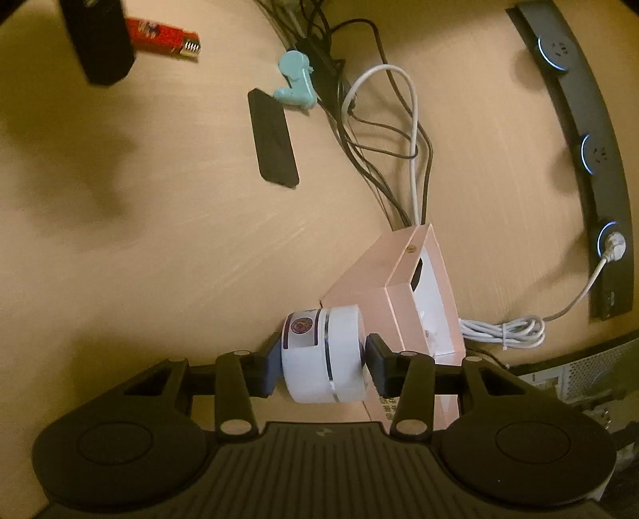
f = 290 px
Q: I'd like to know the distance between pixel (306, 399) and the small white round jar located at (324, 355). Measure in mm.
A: 29
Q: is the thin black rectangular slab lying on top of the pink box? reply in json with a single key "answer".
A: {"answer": "no"}
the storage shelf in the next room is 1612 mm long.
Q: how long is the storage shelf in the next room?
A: the storage shelf is 1612 mm long.
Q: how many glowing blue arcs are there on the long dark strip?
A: there are three glowing blue arcs on it.
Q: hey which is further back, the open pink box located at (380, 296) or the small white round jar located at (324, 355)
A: open pink box
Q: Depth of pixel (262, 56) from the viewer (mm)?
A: 234
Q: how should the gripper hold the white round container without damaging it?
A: grip it gently and evenly from both sides so it doesn't get squashed or slip out.
